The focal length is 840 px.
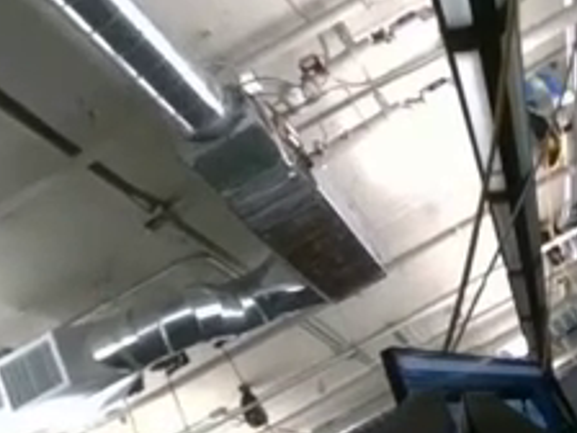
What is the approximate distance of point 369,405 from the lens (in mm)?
5330

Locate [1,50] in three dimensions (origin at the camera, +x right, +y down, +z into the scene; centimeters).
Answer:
(-83.0, -48.1, 258.8)

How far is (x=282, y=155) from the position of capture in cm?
296.7

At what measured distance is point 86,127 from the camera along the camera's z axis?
117.56 inches

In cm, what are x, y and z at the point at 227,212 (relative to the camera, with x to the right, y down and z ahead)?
(-25.4, -1.1, 375.5)

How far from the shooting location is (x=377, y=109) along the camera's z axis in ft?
11.004

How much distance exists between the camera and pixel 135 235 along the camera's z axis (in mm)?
3619

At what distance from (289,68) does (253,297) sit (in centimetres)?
114.7

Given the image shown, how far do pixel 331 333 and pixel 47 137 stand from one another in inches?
96.25

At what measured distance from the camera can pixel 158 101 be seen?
101.46 inches

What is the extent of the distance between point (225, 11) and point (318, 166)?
36.55 inches

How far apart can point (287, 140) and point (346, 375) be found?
2.679 metres

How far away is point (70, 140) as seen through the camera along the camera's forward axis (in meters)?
3.005

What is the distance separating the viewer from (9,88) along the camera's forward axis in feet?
8.926

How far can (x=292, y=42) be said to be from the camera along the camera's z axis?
2935mm

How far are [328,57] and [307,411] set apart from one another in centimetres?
290.9

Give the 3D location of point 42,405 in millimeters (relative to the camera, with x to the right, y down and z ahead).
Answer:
(-1044, 818, 3656)

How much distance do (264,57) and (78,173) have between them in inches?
32.20
